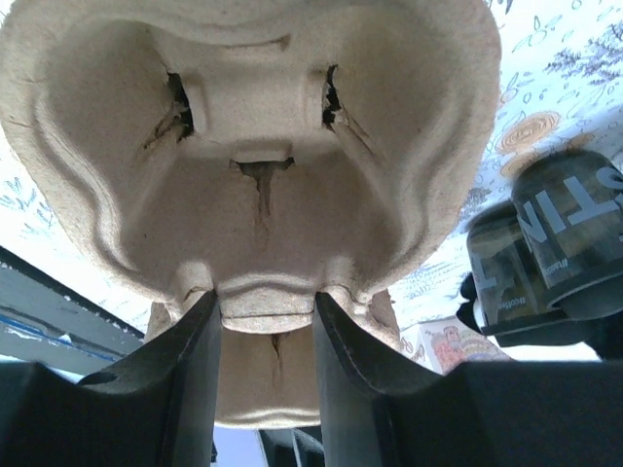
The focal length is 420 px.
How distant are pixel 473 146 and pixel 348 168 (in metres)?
0.046

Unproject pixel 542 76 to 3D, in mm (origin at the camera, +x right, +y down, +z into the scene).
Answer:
(121, -83, 230)

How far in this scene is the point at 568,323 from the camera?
334mm

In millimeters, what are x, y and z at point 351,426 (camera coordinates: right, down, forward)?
(7, 33, 72)

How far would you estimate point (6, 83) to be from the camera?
7.0 cm

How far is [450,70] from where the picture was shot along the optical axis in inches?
3.09

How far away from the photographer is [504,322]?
1.119 ft

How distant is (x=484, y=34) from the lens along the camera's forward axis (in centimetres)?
7.4

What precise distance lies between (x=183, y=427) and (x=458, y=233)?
37.1 centimetres

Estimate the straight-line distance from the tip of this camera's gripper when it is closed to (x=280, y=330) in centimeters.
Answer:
1.5

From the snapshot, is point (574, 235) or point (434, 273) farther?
point (434, 273)

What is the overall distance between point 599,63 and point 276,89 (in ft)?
0.665

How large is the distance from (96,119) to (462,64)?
76mm

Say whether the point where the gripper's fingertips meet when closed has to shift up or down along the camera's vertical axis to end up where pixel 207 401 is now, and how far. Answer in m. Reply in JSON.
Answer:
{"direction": "down", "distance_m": 0.021}

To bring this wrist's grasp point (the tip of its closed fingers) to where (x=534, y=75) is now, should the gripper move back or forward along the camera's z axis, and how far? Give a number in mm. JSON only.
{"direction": "forward", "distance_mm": 79}

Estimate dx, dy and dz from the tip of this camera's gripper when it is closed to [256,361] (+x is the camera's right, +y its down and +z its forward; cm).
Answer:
(-0.6, 2.8, 0.7)

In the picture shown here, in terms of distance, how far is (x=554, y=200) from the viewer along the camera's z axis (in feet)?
0.966

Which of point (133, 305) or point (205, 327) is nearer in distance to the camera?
point (205, 327)

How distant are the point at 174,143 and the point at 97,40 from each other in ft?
0.142

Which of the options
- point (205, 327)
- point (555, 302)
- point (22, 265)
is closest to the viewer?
point (205, 327)

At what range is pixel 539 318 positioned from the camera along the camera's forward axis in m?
0.325

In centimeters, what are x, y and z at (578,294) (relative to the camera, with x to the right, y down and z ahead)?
(16.8, 3.9, 27.7)

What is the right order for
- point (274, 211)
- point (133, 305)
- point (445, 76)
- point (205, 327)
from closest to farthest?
point (445, 76)
point (205, 327)
point (274, 211)
point (133, 305)

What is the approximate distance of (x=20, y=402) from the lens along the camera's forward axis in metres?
0.032

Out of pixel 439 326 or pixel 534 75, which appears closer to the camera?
pixel 534 75

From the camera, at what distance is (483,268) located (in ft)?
1.222

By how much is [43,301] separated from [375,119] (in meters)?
0.322
